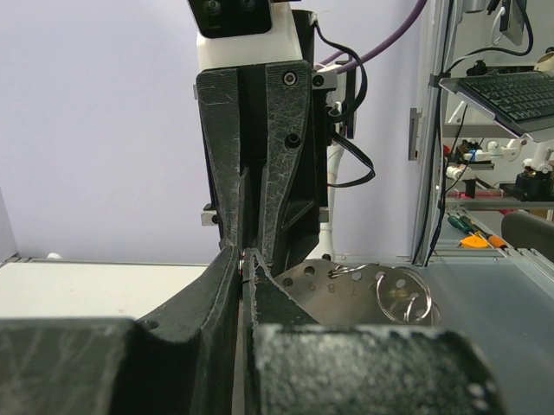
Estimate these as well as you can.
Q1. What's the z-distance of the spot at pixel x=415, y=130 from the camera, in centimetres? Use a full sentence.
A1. In camera coordinates, the spot at pixel x=415, y=130 has a depth of 81.3 cm.

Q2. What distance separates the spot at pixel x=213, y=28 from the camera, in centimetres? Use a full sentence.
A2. Looking through the camera, the spot at pixel x=213, y=28 is about 20.2 cm away.

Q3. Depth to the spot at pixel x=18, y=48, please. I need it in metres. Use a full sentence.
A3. The camera is separated from the spot at pixel x=18, y=48 by 0.802 m.

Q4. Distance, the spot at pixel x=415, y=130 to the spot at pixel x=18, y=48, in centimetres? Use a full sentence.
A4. Measured in 3D, the distance from the spot at pixel x=415, y=130 to the spot at pixel x=18, y=48 is 89.2 cm.

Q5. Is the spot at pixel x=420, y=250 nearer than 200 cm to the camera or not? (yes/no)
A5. yes

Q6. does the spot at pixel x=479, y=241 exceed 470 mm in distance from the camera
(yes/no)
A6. yes

